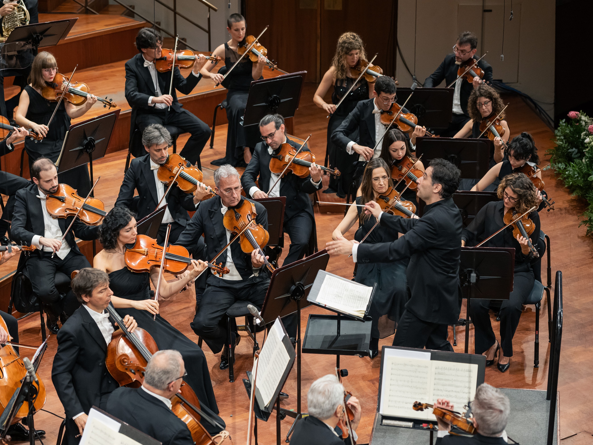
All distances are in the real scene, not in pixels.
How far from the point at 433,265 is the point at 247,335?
259cm

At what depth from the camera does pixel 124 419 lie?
228 inches

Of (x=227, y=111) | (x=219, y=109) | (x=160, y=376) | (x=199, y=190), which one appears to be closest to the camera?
(x=160, y=376)

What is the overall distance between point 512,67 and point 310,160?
9.06 m

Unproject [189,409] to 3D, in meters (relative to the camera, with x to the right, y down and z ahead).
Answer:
(-0.47, 0.83, 6.36)

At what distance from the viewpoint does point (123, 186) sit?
10.1m

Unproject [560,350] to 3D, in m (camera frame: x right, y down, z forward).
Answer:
(1.67, 0.81, 9.11)

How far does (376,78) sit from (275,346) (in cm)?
632

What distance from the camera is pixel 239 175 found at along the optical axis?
38.2ft

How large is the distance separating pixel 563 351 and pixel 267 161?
259cm

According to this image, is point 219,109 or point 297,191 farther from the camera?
point 219,109

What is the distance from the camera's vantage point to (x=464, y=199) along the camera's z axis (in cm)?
962

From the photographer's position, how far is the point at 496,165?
10472 mm

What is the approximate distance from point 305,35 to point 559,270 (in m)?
10.2

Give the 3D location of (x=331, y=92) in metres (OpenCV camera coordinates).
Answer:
(0.49, -1.79, 19.85)

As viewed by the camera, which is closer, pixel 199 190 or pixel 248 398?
pixel 248 398

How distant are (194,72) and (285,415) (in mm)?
5451

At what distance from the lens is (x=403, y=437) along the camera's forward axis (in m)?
6.98

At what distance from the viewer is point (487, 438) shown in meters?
5.35

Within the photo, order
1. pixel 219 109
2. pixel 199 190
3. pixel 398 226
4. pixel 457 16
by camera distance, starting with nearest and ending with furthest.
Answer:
pixel 398 226, pixel 199 190, pixel 219 109, pixel 457 16

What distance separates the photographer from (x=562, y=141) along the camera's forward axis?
1439 centimetres

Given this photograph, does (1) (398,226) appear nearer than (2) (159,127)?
Yes

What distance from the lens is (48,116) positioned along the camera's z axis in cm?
1090
